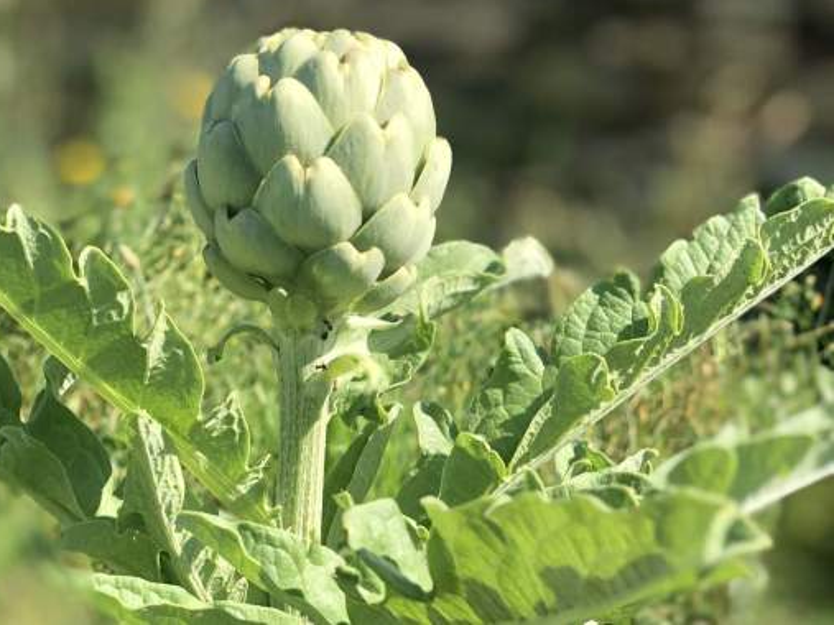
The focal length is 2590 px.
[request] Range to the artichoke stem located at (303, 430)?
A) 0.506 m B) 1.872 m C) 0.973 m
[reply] C)
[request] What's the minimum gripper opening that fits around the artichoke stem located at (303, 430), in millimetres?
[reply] 17 mm
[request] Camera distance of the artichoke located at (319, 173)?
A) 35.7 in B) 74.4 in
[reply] A)
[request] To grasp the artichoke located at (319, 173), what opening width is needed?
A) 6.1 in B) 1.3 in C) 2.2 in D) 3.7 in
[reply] D)
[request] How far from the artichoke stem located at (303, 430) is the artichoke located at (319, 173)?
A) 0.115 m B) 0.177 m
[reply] A)
